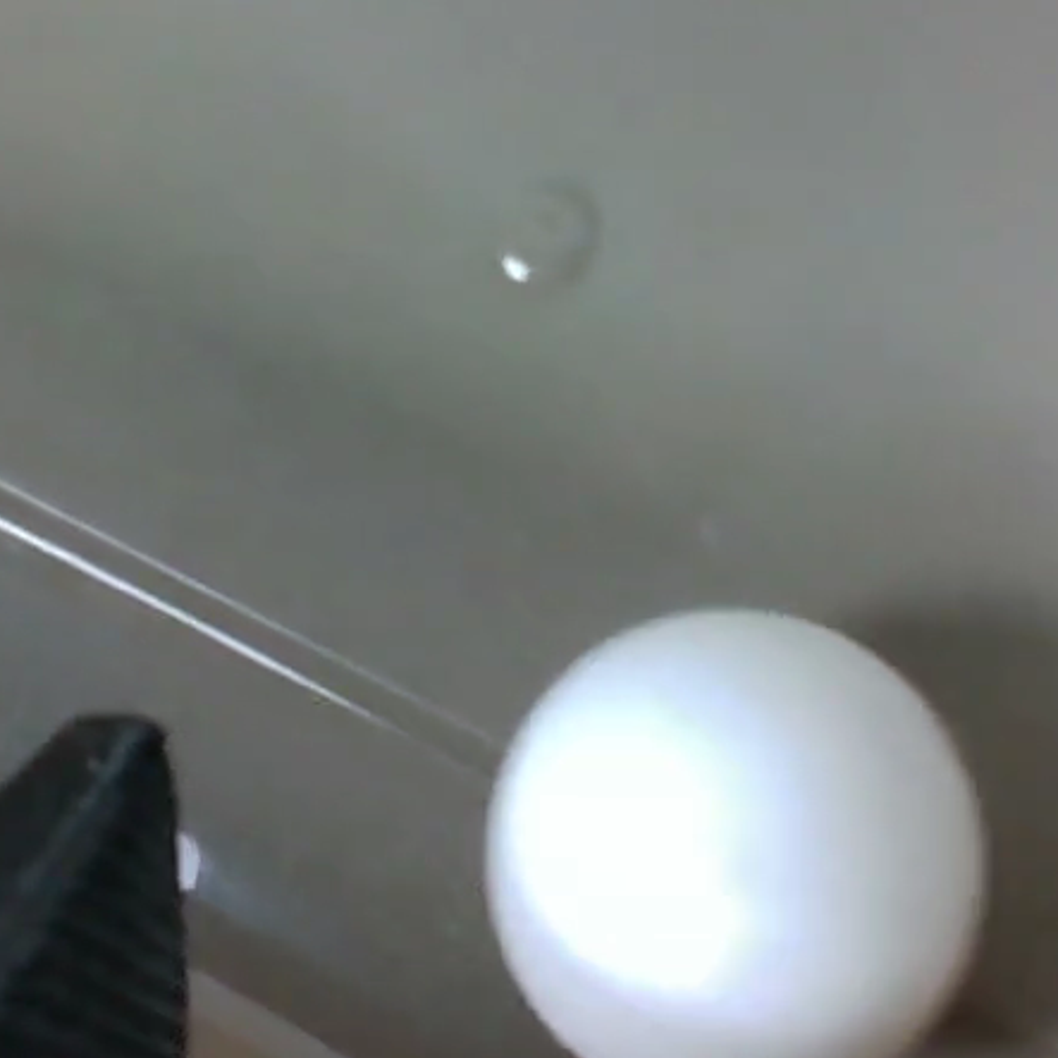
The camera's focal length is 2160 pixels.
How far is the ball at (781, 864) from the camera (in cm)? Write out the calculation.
True span ~ 3.8 cm
Endpoints: (488, 864), (982, 864)
Apparent span = 982 - 488 = 494 px
Depth = focal length * true span / apparent span = 2160 * 3.8 / 494 = 16.6 cm
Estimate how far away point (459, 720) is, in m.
0.207
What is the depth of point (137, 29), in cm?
23.3
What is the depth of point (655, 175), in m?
0.214
